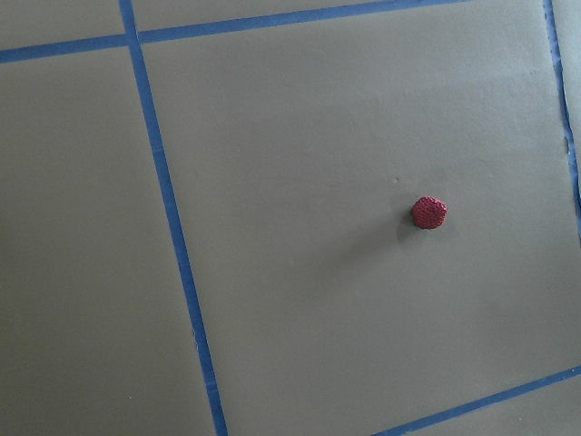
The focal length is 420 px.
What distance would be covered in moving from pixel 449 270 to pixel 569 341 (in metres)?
0.158

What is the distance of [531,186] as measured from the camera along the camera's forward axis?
42.3 cm

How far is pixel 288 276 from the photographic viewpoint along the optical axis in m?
0.377

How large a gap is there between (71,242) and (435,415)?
366 mm

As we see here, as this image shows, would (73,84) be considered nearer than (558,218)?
Yes

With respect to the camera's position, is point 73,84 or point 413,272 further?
point 413,272

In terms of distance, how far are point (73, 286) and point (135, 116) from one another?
148mm

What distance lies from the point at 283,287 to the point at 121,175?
16.7 centimetres

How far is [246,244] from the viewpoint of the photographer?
0.369 metres

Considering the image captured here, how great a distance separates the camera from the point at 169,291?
0.357 metres

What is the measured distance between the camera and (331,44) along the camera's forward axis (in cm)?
38.0

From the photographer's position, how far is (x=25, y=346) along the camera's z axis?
336 mm

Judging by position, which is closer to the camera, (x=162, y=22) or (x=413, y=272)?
(x=162, y=22)

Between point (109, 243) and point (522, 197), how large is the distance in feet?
1.278

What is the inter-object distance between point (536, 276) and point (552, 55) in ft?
0.733

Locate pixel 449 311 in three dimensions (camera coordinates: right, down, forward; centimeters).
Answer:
(15.4, 8.8, 40.8)

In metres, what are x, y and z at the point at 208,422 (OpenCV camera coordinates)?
(-0.072, 0.176, 0.366)

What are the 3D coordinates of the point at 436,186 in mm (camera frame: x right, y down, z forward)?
(139, -32, 403)

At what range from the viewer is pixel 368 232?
39.1 centimetres

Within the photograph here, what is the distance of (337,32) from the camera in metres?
0.381

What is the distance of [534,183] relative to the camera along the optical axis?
16.66 inches

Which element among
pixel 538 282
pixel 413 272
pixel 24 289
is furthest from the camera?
pixel 538 282

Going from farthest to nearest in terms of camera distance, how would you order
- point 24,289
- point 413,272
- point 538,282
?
point 538,282, point 413,272, point 24,289
